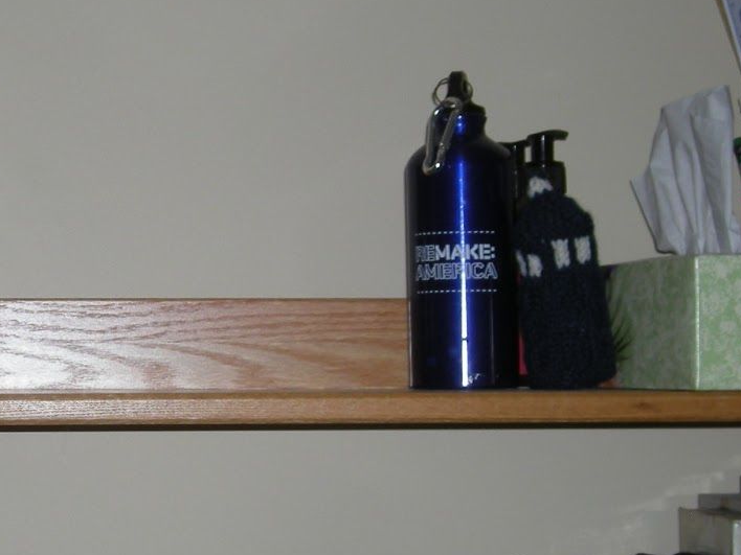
Prompt: Compute the depth of the blue water bottle in camera coordinates.
Response: Approx. 3.7 ft

Prompt: Straight-line distance, the spot at pixel [499, 509] to the spot at pixel [522, 167]?
Response: Approx. 0.9 ft

Prompt: Please tell me the depth of the spot at pixel [522, 167] as seen from the camera.
Response: Approx. 3.8 ft

Prompt: Tell me the distance from the viewpoint to the spot at pixel [499, 509].
Response: Approx. 4.2 ft

